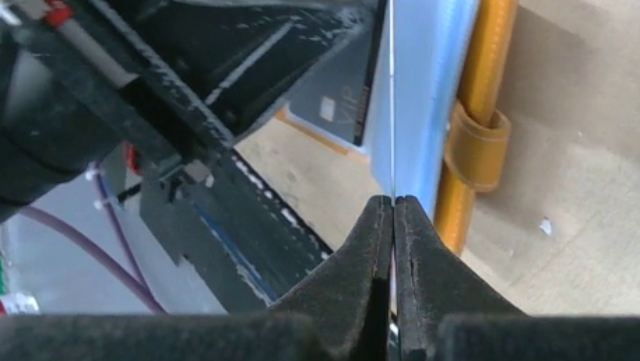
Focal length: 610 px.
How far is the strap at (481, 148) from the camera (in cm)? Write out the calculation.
True span ≈ 2.1 cm
Edges: (447, 141), (504, 154)
Span in pixels = √((504 - 447)² + (154 - 141)²) = 58 px
Depth = focal length × true span / span in pixels = 610 × 2.1 / 58 = 22.1 cm
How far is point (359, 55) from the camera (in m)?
0.28
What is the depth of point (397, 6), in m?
0.24
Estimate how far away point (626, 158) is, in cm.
20.6
